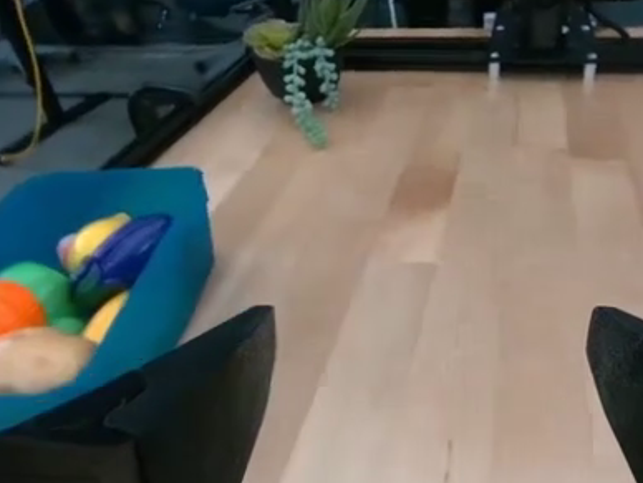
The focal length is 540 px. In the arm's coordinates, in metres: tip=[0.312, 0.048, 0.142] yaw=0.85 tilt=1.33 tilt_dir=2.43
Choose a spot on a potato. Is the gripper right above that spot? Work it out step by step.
Potato: at (22, 361)
Going straight down, the gripper lands: below the image
Error right in the image ~ -0.175 m
Error up in the image ~ 0.083 m
Image right, in the arm's axes = (cos(yaw), sin(yaw)) = (cos(0.85), sin(0.85)) = (0.660, 0.751)
Image up, in the arm's axes = (-sin(yaw), cos(yaw)) = (-0.751, 0.660)
Move = error right * image right + error up * image up = -0.175 * (0.660, 0.751) + 0.083 * (-0.751, 0.660) = (-0.178, -0.077) m
New position = tip + move = (0.312, 0.048) + (-0.178, -0.077) = (0.134, -0.029) m
Distance to move = sqrt((-0.178)**2 + (-0.077)**2) = 0.194 m
Lined up (within 0.02 m)? 0.194 >= 0.02, so no
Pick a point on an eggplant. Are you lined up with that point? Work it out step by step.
Eggplant: at (123, 254)
Going straight down, the gripper lands: below the image
Error right in the image ~ -0.171 m
Error up in the image ~ 0.175 m
Image right, in the arm's axes = (cos(yaw), sin(yaw)) = (cos(0.85), sin(0.85)) = (0.660, 0.751)
Image up, in the arm's axes = (-sin(yaw), cos(yaw)) = (-0.751, 0.660)
Move = error right * image right + error up * image up = -0.171 * (0.660, 0.751) + 0.175 * (-0.751, 0.660) = (-0.244, -0.013) m
New position = tip + move = (0.312, 0.048) + (-0.244, -0.013) = (0.068, 0.035) m
Distance to move = sqrt((-0.244)**2 + (-0.013)**2) = 0.244 m
Lined up (within 0.02 m)? 0.244 >= 0.02, so no
